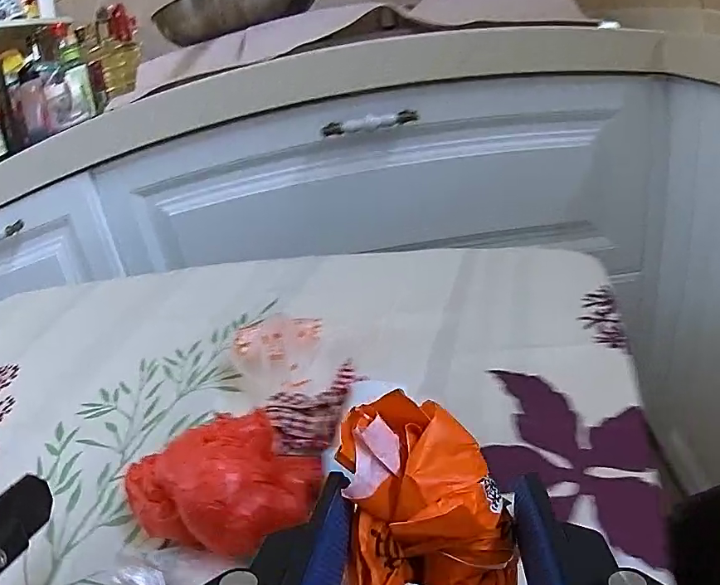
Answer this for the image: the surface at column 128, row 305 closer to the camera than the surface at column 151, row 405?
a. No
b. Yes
a
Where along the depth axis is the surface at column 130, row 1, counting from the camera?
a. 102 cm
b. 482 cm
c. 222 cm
a
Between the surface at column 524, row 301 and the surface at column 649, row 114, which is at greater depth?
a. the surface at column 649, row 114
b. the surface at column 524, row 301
a
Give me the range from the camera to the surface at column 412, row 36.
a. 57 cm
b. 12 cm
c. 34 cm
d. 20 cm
a
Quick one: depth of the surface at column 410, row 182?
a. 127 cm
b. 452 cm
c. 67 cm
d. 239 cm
c
